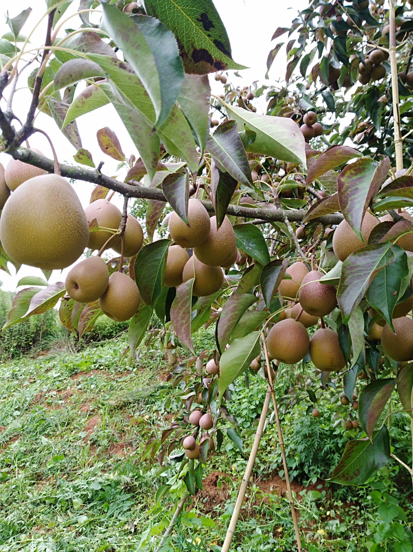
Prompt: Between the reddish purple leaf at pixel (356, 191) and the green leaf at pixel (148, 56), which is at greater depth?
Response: reddish purple leaf

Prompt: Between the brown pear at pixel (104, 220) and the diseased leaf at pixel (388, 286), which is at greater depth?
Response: brown pear

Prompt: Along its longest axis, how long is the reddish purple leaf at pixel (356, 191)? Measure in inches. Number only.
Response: 4.2

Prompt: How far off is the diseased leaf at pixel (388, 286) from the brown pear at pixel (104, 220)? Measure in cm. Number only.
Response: 44.6

